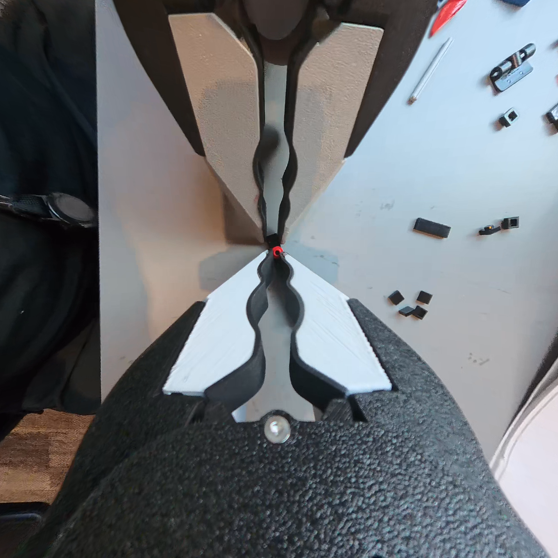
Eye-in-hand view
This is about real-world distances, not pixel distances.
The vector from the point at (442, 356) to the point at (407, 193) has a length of 12.5 centimeters.
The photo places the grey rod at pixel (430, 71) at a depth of 14.2 centimeters.
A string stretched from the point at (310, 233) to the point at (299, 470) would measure 13.2 centimeters.
